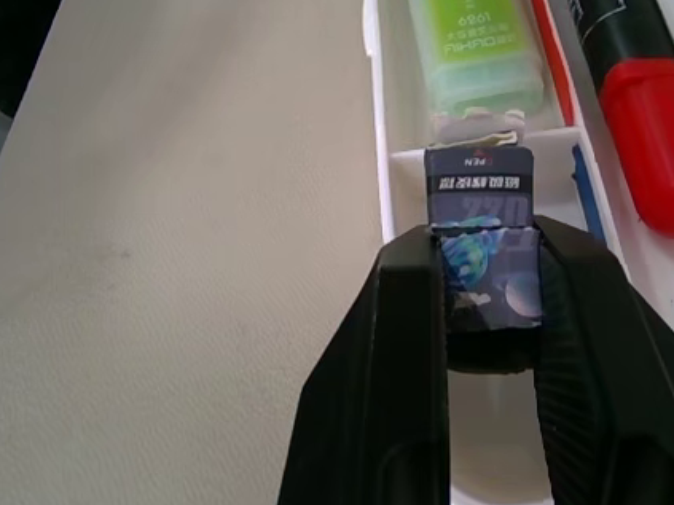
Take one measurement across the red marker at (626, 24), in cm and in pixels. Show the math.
Actual size: about 1.7 cm
Endpoints: (581, 41), (660, 13)
Apparent size = sqrt((660 - 581)^2 + (41 - 13)^2) = 84 px
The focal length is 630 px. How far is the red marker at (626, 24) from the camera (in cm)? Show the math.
Distance = focal length * actual size / apparent size = 630 * 1.7 / 84 = 12.8 cm
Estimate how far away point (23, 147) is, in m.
0.161
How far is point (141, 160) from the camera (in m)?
0.155
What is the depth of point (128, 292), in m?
0.136
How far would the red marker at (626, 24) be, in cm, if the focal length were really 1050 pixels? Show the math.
Distance = focal length * actual size / apparent size = 1050 * 1.7 / 84 = 21.2 cm
